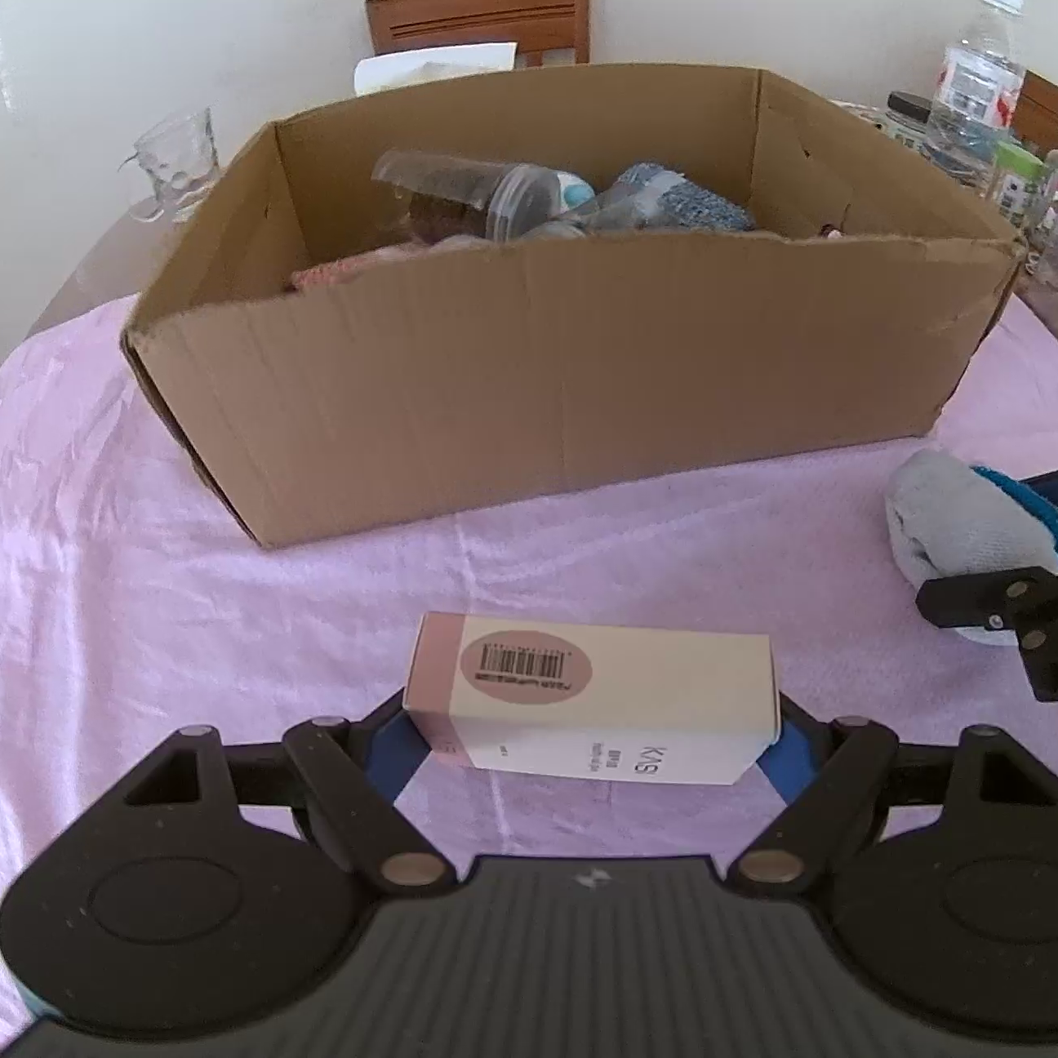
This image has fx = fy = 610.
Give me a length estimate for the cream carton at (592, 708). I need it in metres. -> 0.077 metres
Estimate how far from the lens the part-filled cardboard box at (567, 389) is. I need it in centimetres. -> 17.1 centimetres
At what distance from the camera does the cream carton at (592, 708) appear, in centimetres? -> 11.8 centimetres
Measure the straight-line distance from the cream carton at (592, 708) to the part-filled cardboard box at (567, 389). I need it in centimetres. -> 9.4 centimetres
